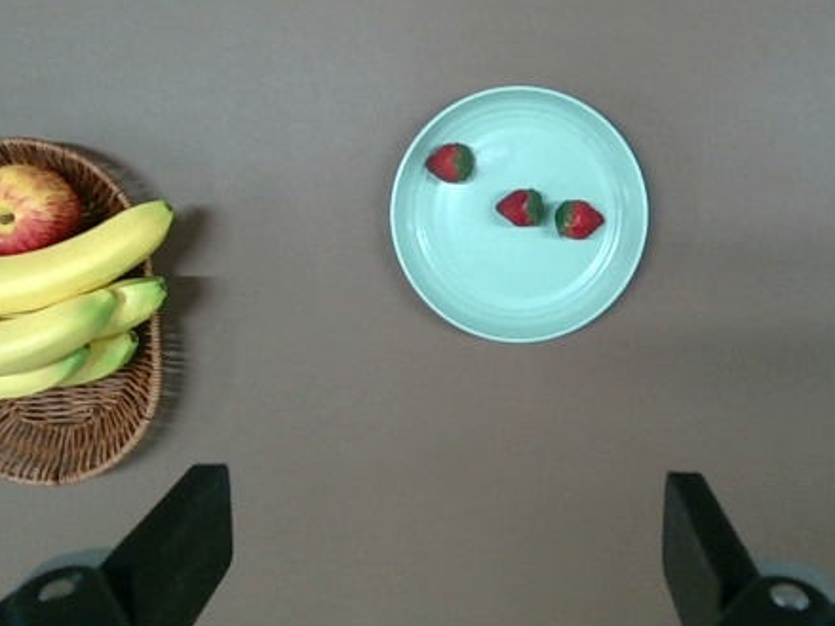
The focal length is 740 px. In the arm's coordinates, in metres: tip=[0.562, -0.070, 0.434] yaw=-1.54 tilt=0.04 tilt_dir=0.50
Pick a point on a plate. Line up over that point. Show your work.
Plate: at (516, 284)
Spot straight below the gripper: (492, 282)
Gap right in the image ≈ 0.019 m
Gap up in the image ≈ -0.001 m
Image right, in the arm's axes = (cos(yaw), sin(yaw)) = (cos(-1.54), sin(-1.54)) = (0.031, -1.000)
Image up, in the arm's axes = (-sin(yaw), cos(yaw)) = (1.000, 0.031)
Move = gap right × image right + gap up × image up = 0.019 × (0.031, -1.000) + (-0.001) × (1.000, 0.031) = (0.000, -0.019) m
Goal = tip + move = (0.562, -0.070) + (0.000, -0.019) = (0.562, -0.089) m
Length of the move = √(0.000² + (-0.019)²) = 0.019 m
Lined up before moving (within 0.02 m)? 0.019 < 0.02, so yes
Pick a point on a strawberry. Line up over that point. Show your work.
Strawberry: at (520, 206)
Spot straight below the gripper: (492, 282)
Gap right in the image ≈ 0.023 m
Gap up in the image ≈ 0.062 m
Image right, in the arm's axes = (cos(yaw), sin(yaw)) = (cos(-1.54), sin(-1.54)) = (0.031, -1.000)
Image up, in the arm's axes = (-sin(yaw), cos(yaw)) = (1.000, 0.031)
Move = gap right × image right + gap up × image up = 0.023 × (0.031, -1.000) + 0.062 × (1.000, 0.031) = (0.063, -0.021) m
Goal = tip + move = (0.562, -0.070) + (0.063, -0.021) = (0.625, -0.091) m
Length of the move = √(0.063² + (-0.021)²) = 0.066 m
Lined up before moving (within 0.02 m)? 0.066 ≥ 0.02, so no
